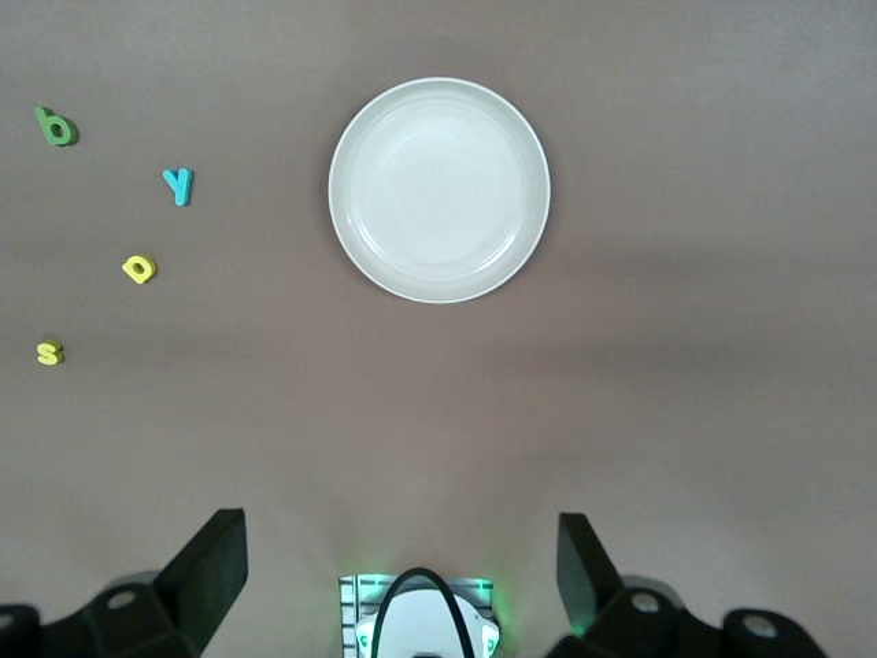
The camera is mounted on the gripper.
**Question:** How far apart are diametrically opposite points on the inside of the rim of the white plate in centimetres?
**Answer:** 18.7 centimetres

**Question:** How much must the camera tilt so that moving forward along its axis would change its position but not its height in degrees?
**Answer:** 68 degrees

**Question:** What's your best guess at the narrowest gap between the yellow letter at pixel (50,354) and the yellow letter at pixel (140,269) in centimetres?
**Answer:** 12.1 centimetres

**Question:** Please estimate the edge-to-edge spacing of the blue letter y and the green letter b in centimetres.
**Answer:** 7.8 centimetres

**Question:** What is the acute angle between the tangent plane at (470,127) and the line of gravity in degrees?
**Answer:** 80 degrees

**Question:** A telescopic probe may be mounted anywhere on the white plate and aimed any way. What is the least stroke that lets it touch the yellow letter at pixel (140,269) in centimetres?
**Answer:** 18.9 centimetres

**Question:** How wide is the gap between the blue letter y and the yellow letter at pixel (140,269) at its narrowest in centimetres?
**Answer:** 6.5 centimetres

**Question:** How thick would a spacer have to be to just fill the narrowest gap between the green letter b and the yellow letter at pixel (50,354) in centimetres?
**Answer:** 20.2 centimetres

